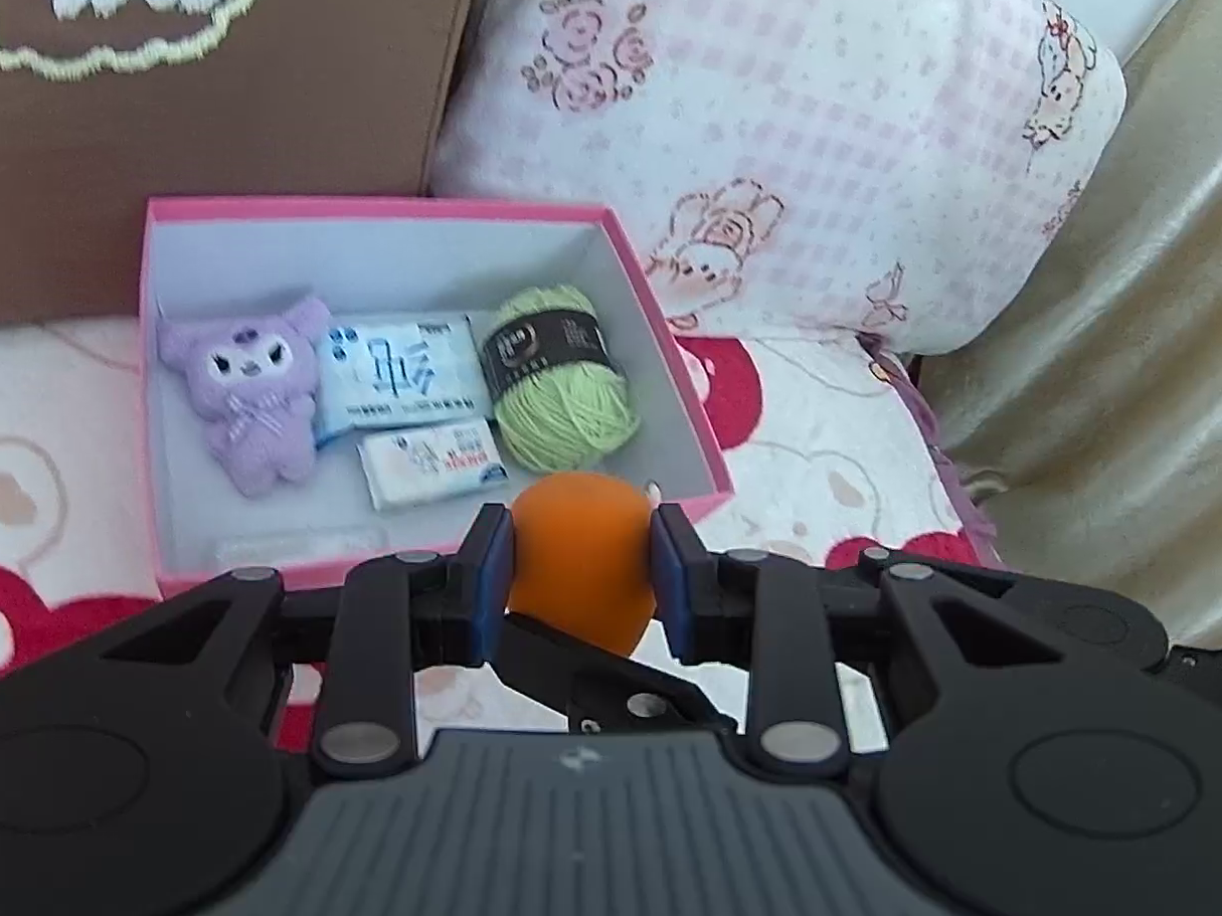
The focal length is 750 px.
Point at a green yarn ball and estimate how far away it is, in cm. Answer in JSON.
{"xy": [563, 383], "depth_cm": 43.1}
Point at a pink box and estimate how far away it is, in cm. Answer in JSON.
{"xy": [407, 211], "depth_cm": 41.9}
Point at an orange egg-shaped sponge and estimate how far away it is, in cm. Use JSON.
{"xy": [580, 564], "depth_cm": 14.9}
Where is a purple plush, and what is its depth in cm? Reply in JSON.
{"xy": [246, 388], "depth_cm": 38.5}
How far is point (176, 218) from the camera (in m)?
0.36
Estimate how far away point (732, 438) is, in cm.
55.2
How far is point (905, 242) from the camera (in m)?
0.60
